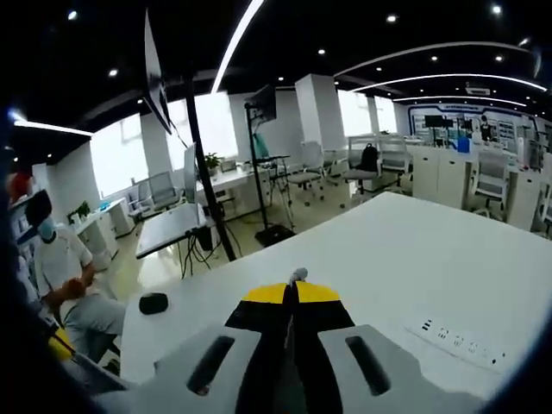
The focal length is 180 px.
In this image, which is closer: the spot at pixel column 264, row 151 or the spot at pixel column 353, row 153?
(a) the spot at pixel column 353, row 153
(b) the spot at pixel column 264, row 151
(b)
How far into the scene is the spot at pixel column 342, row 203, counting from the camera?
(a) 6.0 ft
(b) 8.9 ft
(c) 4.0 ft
(b)
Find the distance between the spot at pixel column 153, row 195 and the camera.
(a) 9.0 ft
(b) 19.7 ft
(a)
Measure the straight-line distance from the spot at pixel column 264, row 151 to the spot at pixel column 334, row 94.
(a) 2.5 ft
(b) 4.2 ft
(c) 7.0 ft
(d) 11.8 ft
(d)
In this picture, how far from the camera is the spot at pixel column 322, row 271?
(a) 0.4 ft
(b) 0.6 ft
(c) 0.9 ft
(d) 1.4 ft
(d)
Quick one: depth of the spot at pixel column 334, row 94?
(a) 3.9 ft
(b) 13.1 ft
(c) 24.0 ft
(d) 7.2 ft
(b)
